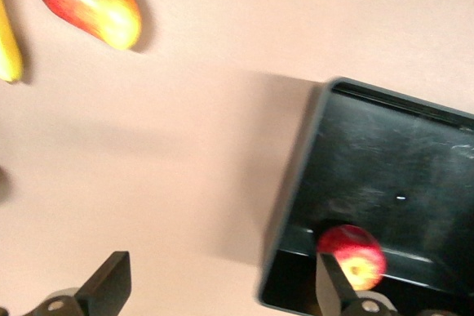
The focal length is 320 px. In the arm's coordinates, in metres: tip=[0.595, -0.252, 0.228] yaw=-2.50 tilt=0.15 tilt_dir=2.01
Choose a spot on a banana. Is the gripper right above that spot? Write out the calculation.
Banana: at (0, 55)
Spot straight below the gripper: (240, 156)
Error right in the picture ≈ -0.261 m
Error up in the picture ≈ 0.124 m
Picture right, in the arm's axes = (cos(yaw), sin(yaw)) = (cos(-2.50), sin(-2.50)) = (-0.801, -0.598)
Picture up, in the arm's axes = (-sin(yaw), cos(yaw)) = (0.598, -0.801)
Move = error right × picture right + error up × picture up = -0.261 × (-0.801, -0.598) + 0.124 × (0.598, -0.801) = (0.283, 0.057) m
Target = tip + move = (0.595, -0.252) + (0.283, 0.057) = (0.878, -0.195) m
Length of the move = √(0.283² + 0.057²) = 0.289 m
Lined up (within 0.02 m)? 0.289 ≥ 0.02, so no
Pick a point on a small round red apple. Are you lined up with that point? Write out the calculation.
Small round red apple: at (359, 255)
Spot straight below the gripper: (240, 156)
Error right in the picture ≈ 0.131 m
Error up in the picture ≈ -0.098 m
Picture right, in the arm's axes = (cos(yaw), sin(yaw)) = (cos(-2.50), sin(-2.50)) = (-0.801, -0.598)
Picture up, in the arm's axes = (-sin(yaw), cos(yaw)) = (0.598, -0.801)
Move = error right × picture right + error up × picture up = 0.131 × (-0.801, -0.598) + (-0.098) × (0.598, -0.801) = (-0.164, 0.000) m
Target = tip + move = (0.595, -0.252) + (-0.164, 0.000) = (0.431, -0.252) m
Length of the move = √((-0.164)² + 0.000²) = 0.164 m
Lined up (within 0.02 m)? 0.164 ≥ 0.02, so no
